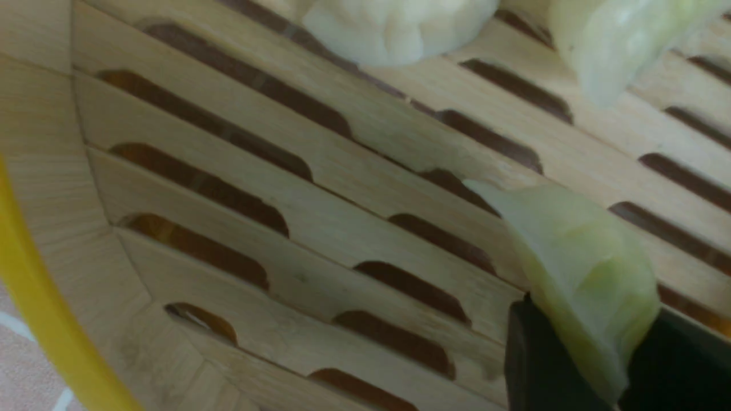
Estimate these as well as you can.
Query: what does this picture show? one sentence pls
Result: A wrist-camera view of a dark gripper at a pale green dumpling-like item in a slatted wooden basket, with two more pale pieces near the top.
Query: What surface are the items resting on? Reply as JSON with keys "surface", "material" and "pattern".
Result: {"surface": "basket base", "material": "light wood or bamboo", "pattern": "parallel slats with elongated slots"}
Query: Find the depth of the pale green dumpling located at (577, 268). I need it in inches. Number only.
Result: 4.1
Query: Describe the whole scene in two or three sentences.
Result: Looking down into a round wooden steamer-style basket with a slatted base and a yellow rim at the left. Two pale dumpling-like pieces sit near the top, and a pale green one is at the lower right by the dark gripper fingers. A bit of tiled surface shows outside the basket at the bottom left.
